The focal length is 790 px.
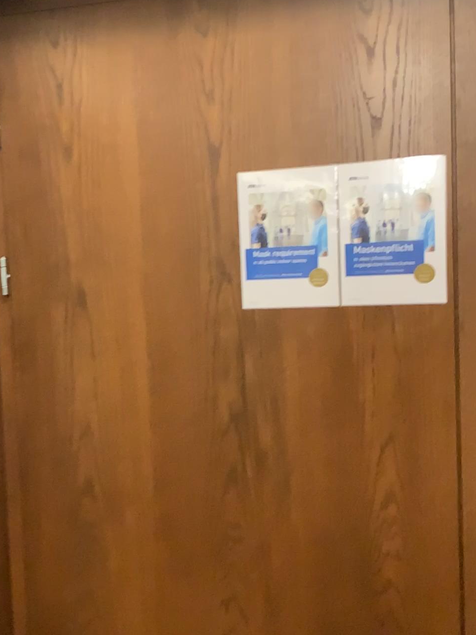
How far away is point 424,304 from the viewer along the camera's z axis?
1.65m

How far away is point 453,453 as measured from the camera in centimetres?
167

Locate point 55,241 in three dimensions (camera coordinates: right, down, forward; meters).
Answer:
(-0.43, -0.18, 1.84)

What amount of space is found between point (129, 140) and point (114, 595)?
106 centimetres

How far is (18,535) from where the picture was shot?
1.94 m

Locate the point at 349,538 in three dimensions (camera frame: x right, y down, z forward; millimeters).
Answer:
(242, 482, 1742)

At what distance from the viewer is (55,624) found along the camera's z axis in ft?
6.24

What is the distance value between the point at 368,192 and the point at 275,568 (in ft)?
2.80

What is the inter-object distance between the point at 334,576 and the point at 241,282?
68cm

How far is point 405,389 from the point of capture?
5.52ft

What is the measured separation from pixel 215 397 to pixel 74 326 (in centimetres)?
37

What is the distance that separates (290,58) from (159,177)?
376mm

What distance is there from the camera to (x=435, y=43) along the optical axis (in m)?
1.60

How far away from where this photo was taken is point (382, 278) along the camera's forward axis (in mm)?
1670

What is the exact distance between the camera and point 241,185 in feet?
5.61

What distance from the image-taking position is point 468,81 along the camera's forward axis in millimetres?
1590

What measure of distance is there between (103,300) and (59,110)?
45cm

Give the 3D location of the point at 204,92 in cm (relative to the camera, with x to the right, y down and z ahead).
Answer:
(-7, -49, 171)
